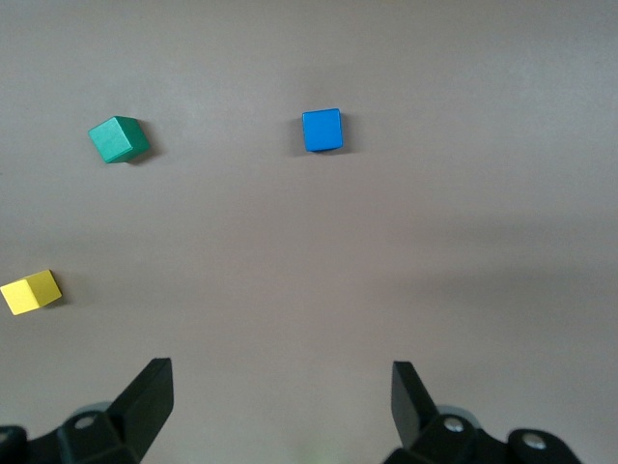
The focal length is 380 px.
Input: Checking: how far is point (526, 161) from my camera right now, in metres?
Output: about 0.519 metres
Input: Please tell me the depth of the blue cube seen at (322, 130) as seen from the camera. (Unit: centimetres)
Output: about 48.6 centimetres
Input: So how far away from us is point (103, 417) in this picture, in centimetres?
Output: about 10.7 centimetres
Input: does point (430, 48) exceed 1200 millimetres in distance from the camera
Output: no
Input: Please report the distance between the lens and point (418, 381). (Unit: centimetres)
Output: about 12.8 centimetres
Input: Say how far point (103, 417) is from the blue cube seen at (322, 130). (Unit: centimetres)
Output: about 42.9 centimetres
